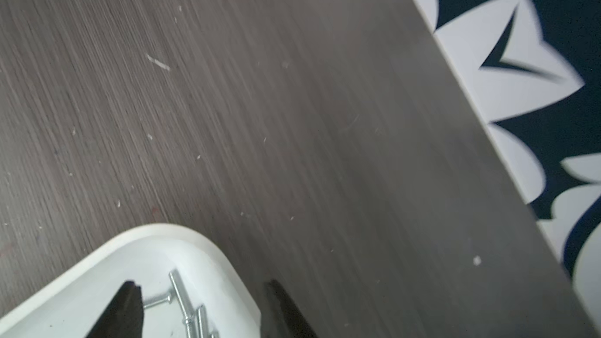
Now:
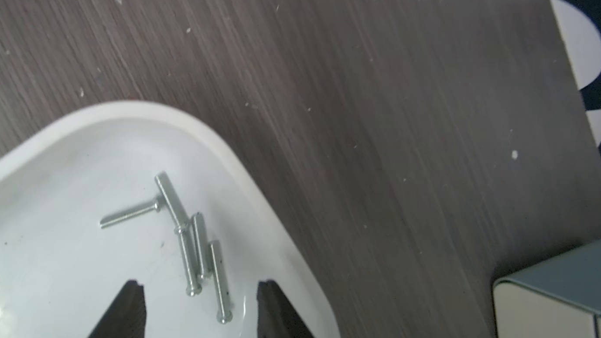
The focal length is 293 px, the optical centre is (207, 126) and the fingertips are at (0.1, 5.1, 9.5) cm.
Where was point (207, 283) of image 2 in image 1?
out of view
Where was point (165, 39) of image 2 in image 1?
[182, 163]
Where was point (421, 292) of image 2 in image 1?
out of view
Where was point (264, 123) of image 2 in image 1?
[255, 229]
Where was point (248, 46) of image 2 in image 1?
[243, 168]
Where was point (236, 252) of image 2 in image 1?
out of view
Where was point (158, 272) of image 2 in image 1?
out of view
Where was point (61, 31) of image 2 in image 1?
[109, 158]
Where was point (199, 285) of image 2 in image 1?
out of view
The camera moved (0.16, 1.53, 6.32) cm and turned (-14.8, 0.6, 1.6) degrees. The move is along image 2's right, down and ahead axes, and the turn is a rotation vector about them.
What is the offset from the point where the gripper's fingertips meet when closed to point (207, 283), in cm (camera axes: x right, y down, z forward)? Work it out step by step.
In image 1: out of view, so can't triangulate
Depth by eye ≈ 17.4 cm
Right of the camera ≈ 0.0 cm
Down from the camera ≈ 8.7 cm
Offset = (right, down, depth) - fingertips = (0.0, 8.7, 17.4) - (0.1, 5.1, 9.5) = (-0.1, 3.6, 7.9) cm
Would closing now pinch that exact spot? no
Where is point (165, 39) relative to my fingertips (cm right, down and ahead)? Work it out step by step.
In image 1: (182, 163)
Lens distortion: small, but non-square pixels can throw off triangulation
Depth by eye ≈ 17.4 cm
Right of the camera ≈ -2.5 cm
Down from the camera ≈ -4.9 cm
Offset = (right, down, depth) - fingertips = (-2.5, -4.9, 17.4) - (0.1, 5.1, 9.5) = (-2.6, -10.0, 7.9) cm
Would closing now pinch that exact spot? no
